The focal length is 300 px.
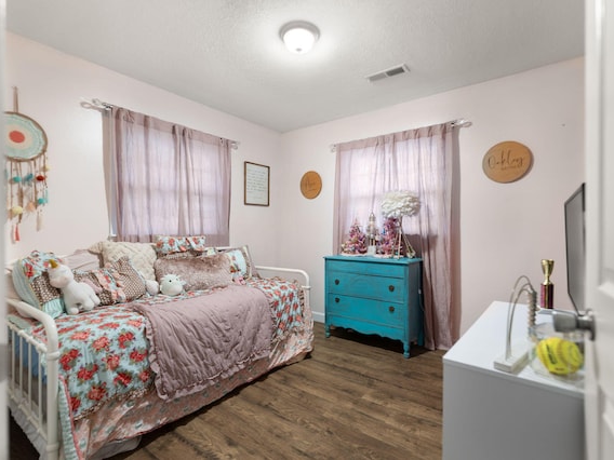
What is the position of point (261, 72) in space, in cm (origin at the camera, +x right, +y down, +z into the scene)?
(-37, -129, 249)

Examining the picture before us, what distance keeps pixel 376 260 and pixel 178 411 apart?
1889 mm

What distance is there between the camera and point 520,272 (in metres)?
2.46

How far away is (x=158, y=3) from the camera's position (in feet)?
5.74

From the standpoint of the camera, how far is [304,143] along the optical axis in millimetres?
3837

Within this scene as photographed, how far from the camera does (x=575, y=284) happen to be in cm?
131

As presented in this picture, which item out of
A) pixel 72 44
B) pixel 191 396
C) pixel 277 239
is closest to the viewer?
pixel 191 396

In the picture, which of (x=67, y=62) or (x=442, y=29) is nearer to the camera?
(x=442, y=29)

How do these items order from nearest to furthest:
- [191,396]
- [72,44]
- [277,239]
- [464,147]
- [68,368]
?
[68,368] → [191,396] → [72,44] → [464,147] → [277,239]

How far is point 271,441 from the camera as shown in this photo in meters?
1.57

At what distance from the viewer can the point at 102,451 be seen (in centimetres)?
148

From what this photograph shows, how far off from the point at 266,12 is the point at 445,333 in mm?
2876

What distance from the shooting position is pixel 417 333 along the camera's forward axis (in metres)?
2.79

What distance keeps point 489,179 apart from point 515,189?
22 centimetres

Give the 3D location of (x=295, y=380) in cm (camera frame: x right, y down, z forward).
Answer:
(-8, 110, 220)

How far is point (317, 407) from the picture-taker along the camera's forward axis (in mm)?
1861

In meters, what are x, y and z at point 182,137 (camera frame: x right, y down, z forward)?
(-1.19, -0.88, 2.92)

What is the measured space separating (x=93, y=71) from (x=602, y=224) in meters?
3.11

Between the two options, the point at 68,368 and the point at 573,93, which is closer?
the point at 68,368

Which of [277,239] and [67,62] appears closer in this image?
[67,62]

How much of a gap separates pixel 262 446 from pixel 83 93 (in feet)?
8.92

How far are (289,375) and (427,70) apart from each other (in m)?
2.65

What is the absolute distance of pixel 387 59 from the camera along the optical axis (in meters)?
2.28
